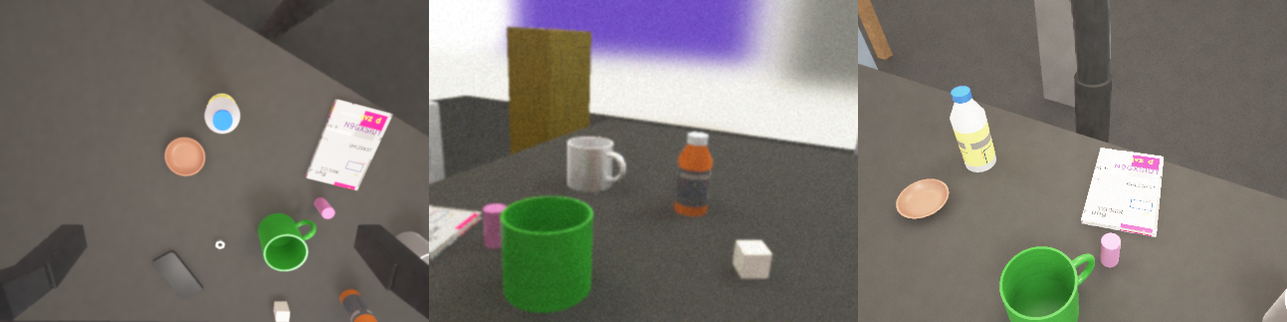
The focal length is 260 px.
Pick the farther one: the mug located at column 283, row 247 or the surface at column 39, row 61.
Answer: The mug located at column 283, row 247.
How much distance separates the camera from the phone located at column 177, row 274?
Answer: 65.4 cm.
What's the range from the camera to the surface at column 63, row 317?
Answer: 71.7 cm.
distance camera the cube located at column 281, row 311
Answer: 65.6 cm.
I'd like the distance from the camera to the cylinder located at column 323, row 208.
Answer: 54.7 cm.
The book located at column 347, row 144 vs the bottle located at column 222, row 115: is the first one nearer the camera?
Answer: Nope.
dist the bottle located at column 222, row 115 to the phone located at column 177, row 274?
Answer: 46.1 cm.
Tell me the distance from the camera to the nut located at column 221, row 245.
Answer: 62.8 cm.
